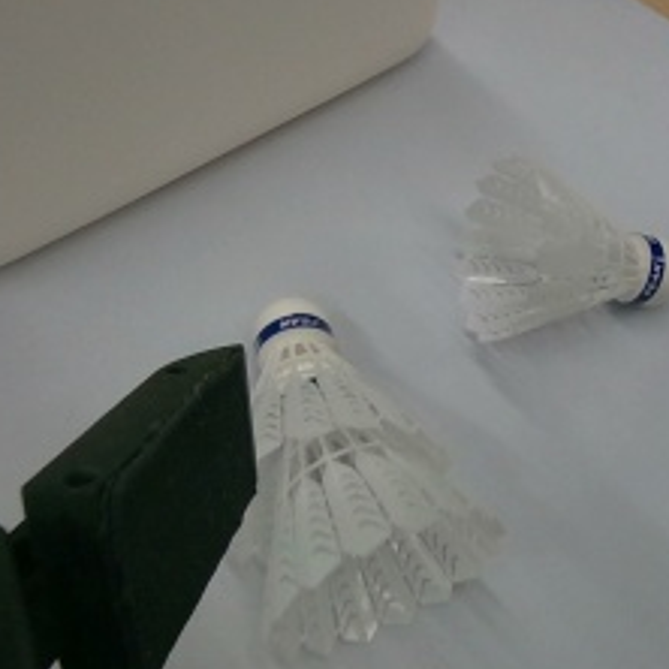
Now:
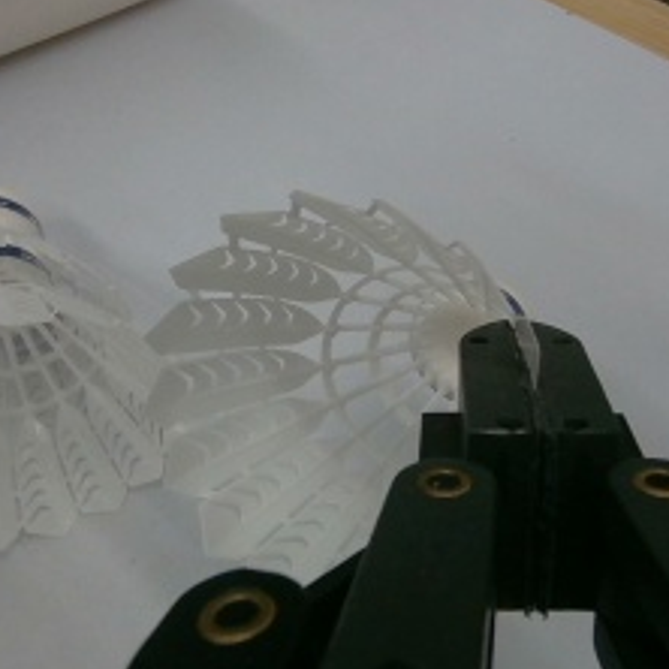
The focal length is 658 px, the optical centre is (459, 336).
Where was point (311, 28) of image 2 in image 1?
[542, 106]
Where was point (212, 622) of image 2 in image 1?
on the gripper
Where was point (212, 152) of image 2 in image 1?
[461, 247]
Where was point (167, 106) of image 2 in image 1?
[416, 191]
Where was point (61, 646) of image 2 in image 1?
out of view
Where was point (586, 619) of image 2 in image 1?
out of view
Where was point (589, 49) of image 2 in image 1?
out of view
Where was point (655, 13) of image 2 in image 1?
out of view
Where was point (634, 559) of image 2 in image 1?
on the gripper
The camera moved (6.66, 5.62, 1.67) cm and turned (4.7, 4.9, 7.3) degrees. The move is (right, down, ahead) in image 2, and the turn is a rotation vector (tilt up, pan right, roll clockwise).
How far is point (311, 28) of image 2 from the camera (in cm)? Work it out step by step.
Match in image 1: (542, 106)
Lens distortion: small
With the camera's turn undone = (542, 106) rotated by (-4.7, -4.9, -7.3) degrees = (459, 161)
Shift in x = 459 - 311 = 148 px
Pixels from centre = 459 - 459 = 0 px
Depth = (focal length * move right - pixels from centre * move ahead) / shift = (658 * 6.66 - 0 * 1.67) / 148 = (4382.28 - 0) / 148 = 4382.28 / 148 = 29.6 cm
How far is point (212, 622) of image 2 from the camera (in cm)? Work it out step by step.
Match in image 1: it moves with the camera, so can't triangulate
Estimated depth ~ 5.5 cm
